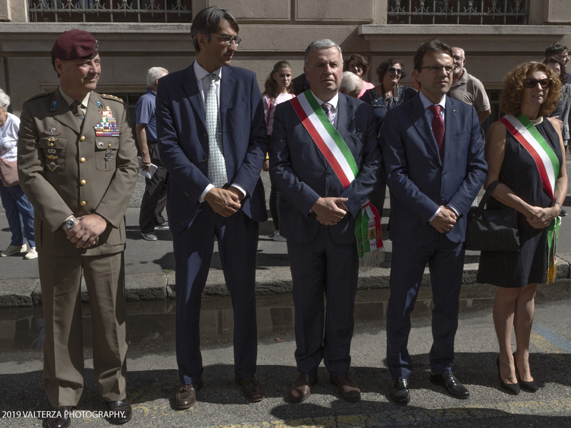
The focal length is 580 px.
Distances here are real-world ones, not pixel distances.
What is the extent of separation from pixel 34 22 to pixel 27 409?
6876 millimetres

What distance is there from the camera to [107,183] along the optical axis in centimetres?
318

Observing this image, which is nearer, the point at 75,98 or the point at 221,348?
the point at 75,98

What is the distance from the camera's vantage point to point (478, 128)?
337 centimetres

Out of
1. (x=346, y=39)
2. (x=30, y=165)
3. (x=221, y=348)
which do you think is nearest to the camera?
(x=30, y=165)

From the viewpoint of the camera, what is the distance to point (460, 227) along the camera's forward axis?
3.32 meters

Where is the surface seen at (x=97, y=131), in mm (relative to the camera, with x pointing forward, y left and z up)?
(3111, 997, 440)

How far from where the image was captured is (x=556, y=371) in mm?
3615

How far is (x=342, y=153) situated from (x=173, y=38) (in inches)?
237

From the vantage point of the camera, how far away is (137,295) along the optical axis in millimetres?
5113

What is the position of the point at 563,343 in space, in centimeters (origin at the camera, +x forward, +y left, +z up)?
(405, -196, -91)

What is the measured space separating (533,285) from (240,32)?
630 centimetres

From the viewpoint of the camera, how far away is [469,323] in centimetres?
448

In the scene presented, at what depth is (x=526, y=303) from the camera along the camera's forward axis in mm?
3484

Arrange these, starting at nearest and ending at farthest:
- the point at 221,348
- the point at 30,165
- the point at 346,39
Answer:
the point at 30,165, the point at 221,348, the point at 346,39

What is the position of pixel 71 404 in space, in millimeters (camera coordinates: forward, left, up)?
(3134, 1140, -1019)

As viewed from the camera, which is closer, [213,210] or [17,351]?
[213,210]

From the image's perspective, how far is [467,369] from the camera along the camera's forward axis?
12.0 feet

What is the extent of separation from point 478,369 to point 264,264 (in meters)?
2.60

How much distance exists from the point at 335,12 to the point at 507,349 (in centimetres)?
654

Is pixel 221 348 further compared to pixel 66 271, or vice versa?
pixel 221 348

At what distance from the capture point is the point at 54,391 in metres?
3.13

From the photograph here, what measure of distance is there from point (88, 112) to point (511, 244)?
2441mm
